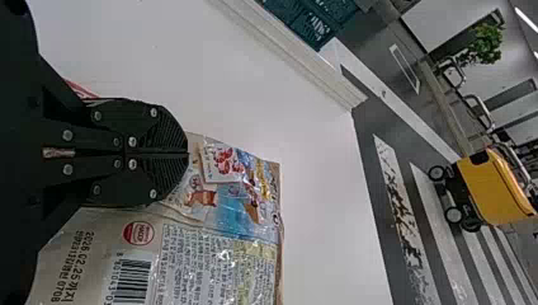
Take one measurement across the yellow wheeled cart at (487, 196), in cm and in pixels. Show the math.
True size ≈ 77.0 cm
Endpoints: (472, 155), (498, 224)
Apparent size = sqrt((498 - 472)^2 + (224 - 155)^2) = 74 px
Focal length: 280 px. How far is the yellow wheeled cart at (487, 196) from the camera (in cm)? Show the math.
Distance = focal length * true size / apparent size = 280 * 77.0 / 74 = 291.4 cm
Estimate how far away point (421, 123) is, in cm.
442.9
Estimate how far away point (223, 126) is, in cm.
30.7
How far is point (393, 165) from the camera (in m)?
2.741
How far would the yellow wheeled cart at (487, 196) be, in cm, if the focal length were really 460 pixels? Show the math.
Distance = focal length * true size / apparent size = 460 * 77.0 / 74 = 478.6 cm
